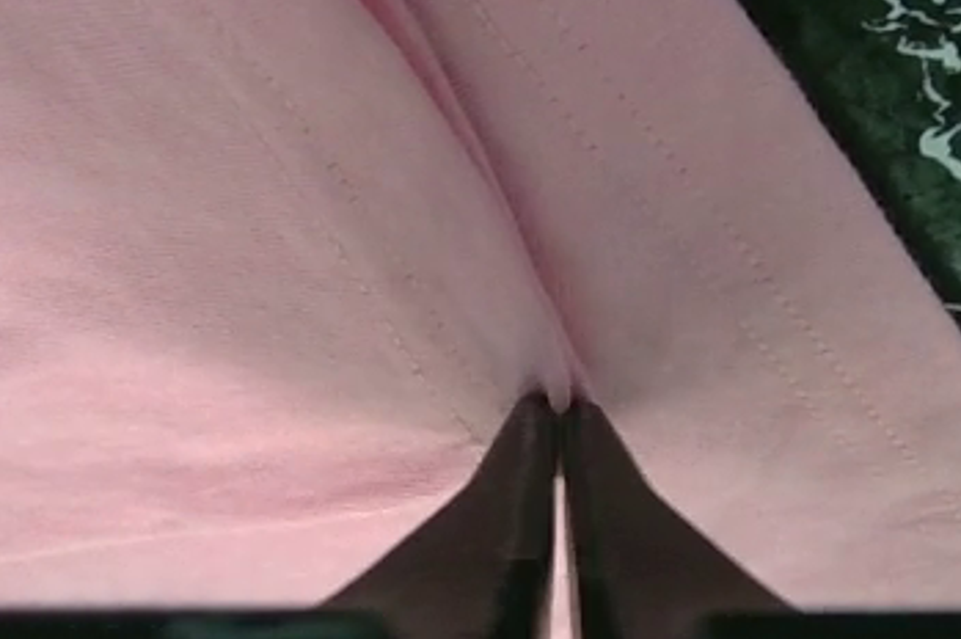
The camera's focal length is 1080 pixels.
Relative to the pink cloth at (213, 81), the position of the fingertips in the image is lower.
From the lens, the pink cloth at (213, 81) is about 4 in away.
